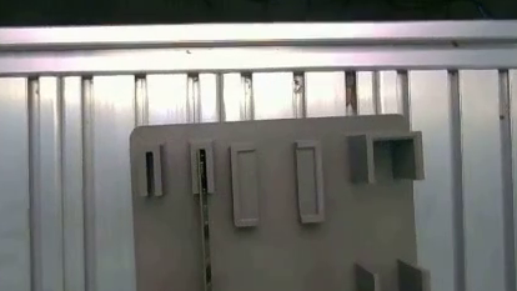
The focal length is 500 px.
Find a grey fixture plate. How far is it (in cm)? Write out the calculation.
Position in the image: (315, 231)
Endpoints: (138, 277), (414, 262)
Size in pixels = sqrt((414 - 138)**2 + (277 - 262)**2) = 276 px
Physical size ~ 20.4 cm
Distance = focal length * physical size / size in pixels = 500 * 20.4 / 276 = 37.0 cm
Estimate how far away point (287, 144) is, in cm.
36.3
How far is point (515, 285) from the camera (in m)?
0.374
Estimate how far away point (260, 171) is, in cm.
36.2
